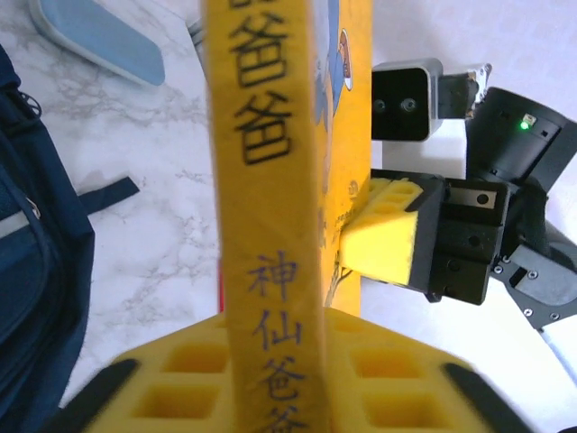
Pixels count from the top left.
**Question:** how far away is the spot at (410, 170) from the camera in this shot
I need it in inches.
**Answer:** 8.6in.

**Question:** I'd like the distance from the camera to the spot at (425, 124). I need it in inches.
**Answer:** 7.7in.

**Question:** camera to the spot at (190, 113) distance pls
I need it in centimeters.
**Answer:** 62.6cm.

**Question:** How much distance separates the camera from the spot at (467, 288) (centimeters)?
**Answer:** 19.1cm.

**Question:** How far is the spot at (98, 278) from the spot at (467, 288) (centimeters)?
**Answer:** 34.0cm.

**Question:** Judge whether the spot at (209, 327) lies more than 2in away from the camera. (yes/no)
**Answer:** Yes.

